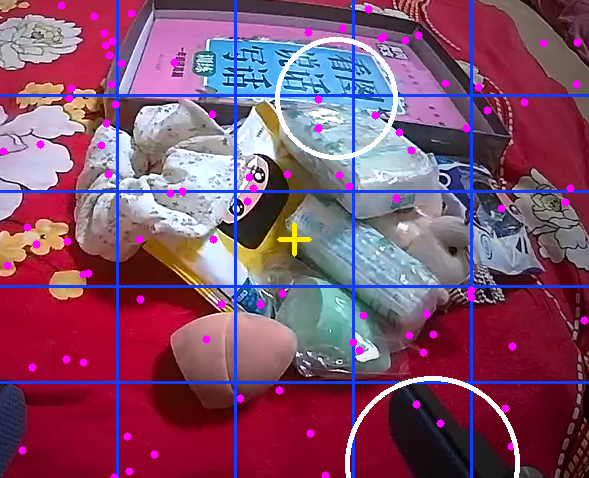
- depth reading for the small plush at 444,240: 21.3 cm
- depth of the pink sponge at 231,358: 16.3 cm
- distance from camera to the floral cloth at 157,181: 19.4 cm
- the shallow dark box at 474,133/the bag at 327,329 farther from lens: the shallow dark box
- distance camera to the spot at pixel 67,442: 15.3 cm
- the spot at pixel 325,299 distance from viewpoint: 19.4 cm
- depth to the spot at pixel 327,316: 19.0 cm
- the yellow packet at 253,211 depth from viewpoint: 22.1 cm
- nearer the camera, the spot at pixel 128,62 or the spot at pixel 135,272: the spot at pixel 135,272
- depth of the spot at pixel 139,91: 32.2 cm
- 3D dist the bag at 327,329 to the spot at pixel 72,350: 11.3 cm
